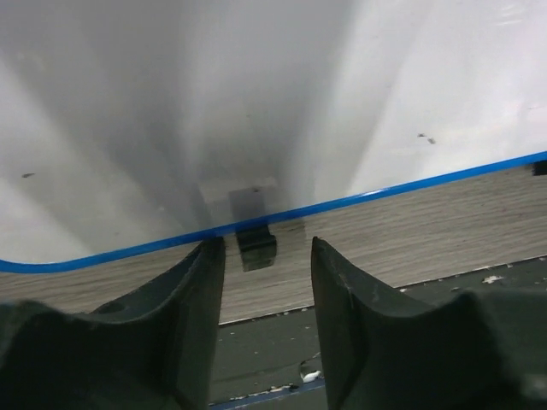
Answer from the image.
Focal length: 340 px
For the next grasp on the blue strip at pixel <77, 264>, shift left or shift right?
Left.
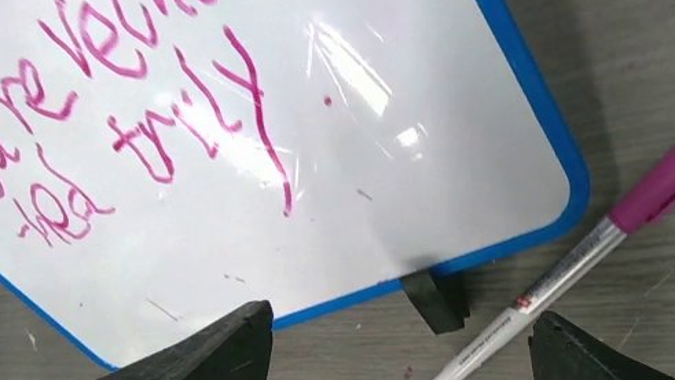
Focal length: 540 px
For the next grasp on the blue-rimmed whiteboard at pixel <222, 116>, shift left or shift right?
Left.
